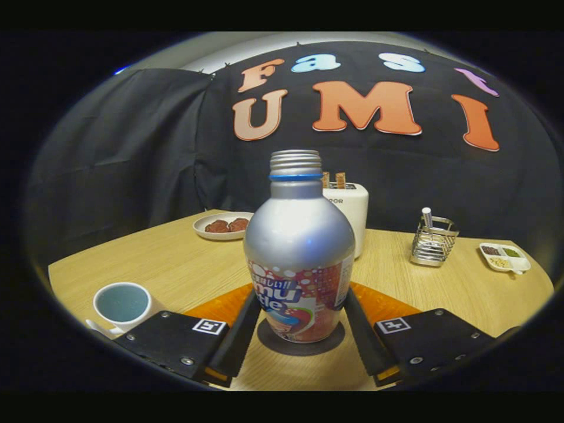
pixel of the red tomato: Red tomato not visible.
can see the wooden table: Yes.
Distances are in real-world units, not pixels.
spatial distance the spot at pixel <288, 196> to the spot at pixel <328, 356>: 19.1cm.
